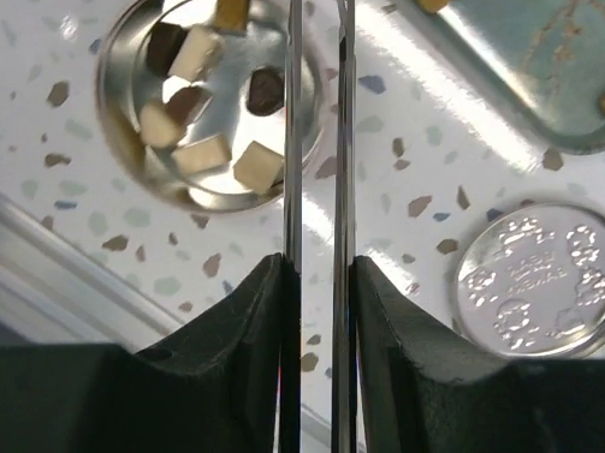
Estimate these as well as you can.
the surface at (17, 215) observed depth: 36.0 centimetres.
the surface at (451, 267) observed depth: 35.7 centimetres.
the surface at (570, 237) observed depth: 34.4 centimetres.
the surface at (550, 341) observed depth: 36.9 centimetres.
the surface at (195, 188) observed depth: 32.9 centimetres.
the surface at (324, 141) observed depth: 33.2 centimetres.
